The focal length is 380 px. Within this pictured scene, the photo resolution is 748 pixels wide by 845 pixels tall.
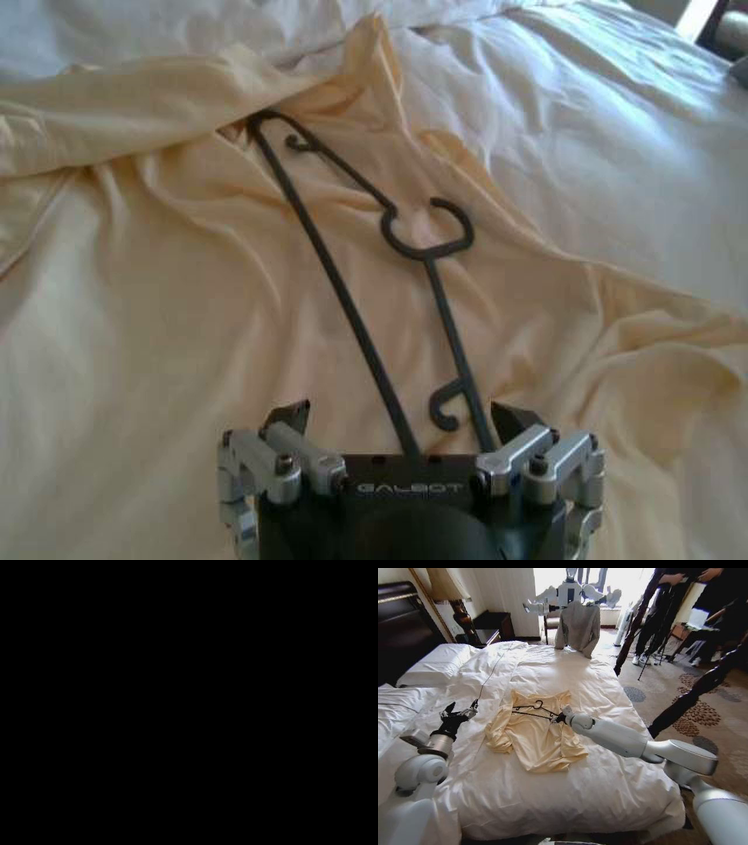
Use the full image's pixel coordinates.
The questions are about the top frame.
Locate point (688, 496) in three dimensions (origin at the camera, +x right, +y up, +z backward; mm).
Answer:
(221, -112, -269)

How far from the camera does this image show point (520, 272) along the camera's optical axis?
1.152 feet

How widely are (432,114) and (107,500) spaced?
439 mm

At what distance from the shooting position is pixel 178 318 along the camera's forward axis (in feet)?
0.900

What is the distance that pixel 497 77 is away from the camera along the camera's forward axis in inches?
23.52

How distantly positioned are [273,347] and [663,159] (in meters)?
0.587

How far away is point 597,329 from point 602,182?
232 mm

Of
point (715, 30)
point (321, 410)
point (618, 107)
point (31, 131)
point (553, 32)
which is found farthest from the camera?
point (715, 30)

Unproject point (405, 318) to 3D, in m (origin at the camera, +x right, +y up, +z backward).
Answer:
(0.022, -0.018, -0.304)

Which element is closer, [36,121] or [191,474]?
[191,474]

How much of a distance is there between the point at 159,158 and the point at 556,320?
35.6 cm

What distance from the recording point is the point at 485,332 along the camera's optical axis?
0.305 metres

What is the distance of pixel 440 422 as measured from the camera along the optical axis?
0.250m

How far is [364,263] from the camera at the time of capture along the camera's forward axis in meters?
0.333

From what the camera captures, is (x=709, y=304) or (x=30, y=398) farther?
(x=709, y=304)

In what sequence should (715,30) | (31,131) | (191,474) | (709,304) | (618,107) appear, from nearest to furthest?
(191,474)
(31,131)
(709,304)
(618,107)
(715,30)

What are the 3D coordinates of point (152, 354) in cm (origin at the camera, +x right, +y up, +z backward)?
(-15.5, -3.5, -25.8)

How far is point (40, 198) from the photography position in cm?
28.7

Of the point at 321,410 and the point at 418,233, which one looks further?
the point at 418,233

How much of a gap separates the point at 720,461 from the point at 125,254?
0.479m

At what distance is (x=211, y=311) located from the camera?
0.282 meters

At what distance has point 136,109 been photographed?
0.325 meters

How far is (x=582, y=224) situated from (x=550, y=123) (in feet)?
0.598
